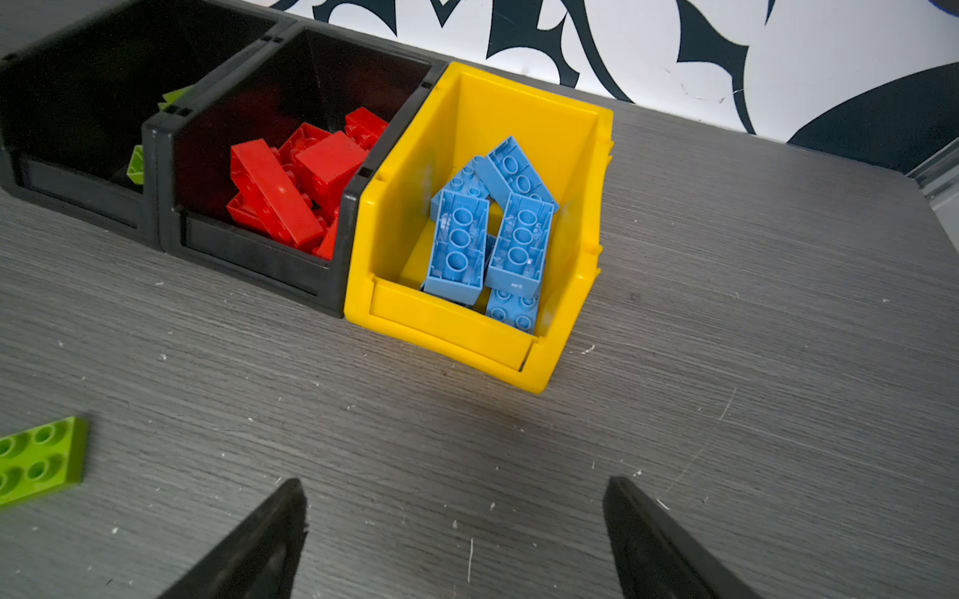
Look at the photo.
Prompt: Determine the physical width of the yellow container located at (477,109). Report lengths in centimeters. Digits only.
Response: 12.3

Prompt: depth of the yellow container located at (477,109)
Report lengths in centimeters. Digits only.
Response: 24.8

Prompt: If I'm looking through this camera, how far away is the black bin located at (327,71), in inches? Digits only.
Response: 10.6

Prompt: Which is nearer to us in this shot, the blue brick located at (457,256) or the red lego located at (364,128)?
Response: blue brick

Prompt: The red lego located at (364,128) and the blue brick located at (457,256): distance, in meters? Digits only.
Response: 0.150

